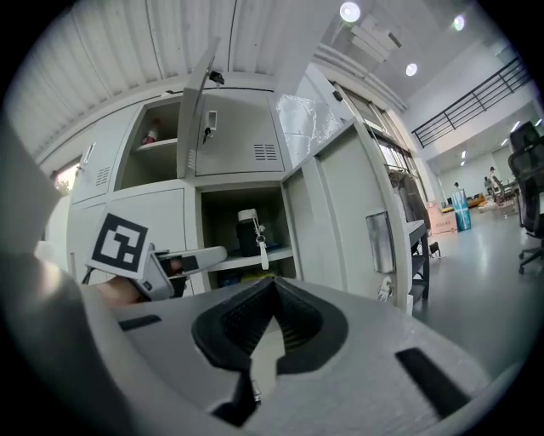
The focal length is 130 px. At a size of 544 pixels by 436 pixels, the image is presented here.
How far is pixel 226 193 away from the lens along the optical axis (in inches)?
15.21

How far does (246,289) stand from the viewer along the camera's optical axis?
80 millimetres

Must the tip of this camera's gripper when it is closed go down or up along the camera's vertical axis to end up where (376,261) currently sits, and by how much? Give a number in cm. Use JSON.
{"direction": "down", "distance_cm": 2.1}

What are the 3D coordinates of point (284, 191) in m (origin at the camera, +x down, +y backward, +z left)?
(-0.068, -0.365, -0.032)

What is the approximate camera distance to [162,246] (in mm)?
254

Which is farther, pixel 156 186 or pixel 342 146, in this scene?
pixel 156 186

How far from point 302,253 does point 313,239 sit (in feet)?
0.199

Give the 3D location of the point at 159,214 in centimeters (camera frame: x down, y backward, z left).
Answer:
(-0.1, -26.6, 29.3)

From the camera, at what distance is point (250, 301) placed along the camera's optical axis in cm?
7.3

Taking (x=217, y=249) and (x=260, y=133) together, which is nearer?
(x=217, y=249)

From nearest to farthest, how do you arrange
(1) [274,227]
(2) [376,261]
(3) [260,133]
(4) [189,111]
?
(4) [189,111] < (2) [376,261] < (3) [260,133] < (1) [274,227]

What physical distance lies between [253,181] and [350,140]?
10.07 inches

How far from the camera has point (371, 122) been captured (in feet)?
7.316

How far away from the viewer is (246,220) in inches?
16.57

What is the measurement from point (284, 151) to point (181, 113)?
322 mm

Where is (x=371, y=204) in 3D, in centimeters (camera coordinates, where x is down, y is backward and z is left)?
(-1.5, -16.9, -15.2)

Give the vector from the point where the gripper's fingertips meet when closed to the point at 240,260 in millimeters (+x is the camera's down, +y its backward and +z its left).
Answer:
(77, -242, 88)

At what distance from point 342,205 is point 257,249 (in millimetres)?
286

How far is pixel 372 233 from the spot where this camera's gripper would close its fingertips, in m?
0.175

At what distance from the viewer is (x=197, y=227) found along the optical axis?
29.2cm

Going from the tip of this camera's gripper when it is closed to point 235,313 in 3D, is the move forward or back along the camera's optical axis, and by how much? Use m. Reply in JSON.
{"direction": "back", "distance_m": 0.047}

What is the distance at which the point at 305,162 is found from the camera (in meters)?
0.271

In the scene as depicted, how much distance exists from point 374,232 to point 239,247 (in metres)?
0.635

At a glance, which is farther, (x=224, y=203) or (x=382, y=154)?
(x=382, y=154)

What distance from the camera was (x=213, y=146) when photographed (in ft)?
1.114

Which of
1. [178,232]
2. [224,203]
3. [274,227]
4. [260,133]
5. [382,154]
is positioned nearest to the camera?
[178,232]

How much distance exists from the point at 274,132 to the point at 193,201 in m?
0.351
